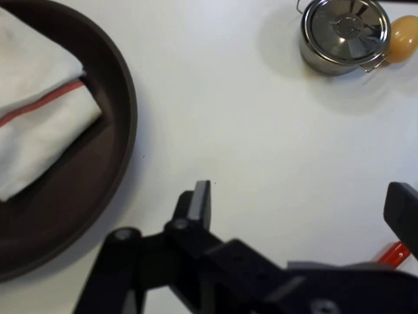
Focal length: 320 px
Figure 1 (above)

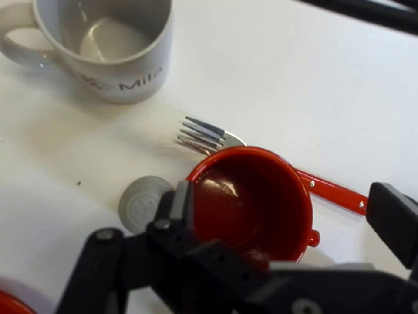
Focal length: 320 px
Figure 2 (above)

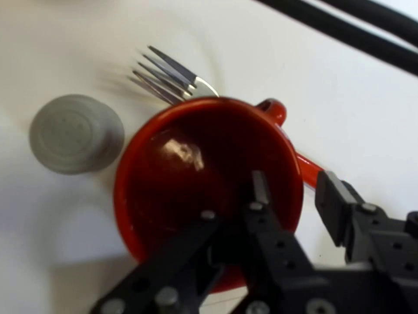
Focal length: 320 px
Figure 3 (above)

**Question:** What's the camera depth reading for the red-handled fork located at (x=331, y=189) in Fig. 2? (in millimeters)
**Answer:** 291 millimetres

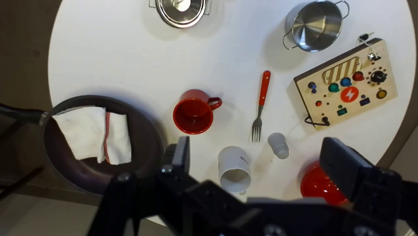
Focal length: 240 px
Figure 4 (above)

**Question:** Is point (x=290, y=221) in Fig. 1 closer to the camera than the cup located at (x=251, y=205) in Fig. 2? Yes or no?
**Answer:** no

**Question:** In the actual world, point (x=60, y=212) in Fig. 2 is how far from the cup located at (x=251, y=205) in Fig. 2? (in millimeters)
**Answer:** 164 millimetres

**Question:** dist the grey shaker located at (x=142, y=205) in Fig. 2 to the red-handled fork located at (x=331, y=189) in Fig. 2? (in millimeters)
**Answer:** 173 millimetres

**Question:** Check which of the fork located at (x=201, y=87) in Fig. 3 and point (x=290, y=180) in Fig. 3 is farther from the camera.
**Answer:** the fork located at (x=201, y=87) in Fig. 3

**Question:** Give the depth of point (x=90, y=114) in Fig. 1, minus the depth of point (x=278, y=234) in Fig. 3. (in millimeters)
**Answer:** 293 millimetres

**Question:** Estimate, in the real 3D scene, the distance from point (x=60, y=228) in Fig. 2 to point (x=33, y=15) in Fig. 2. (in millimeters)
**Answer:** 163 millimetres

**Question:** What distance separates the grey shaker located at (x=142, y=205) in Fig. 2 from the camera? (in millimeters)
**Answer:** 222 millimetres

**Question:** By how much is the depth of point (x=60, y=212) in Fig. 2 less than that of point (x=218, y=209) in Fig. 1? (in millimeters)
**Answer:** 98 millimetres

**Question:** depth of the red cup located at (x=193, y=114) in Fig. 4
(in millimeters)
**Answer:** 622 millimetres

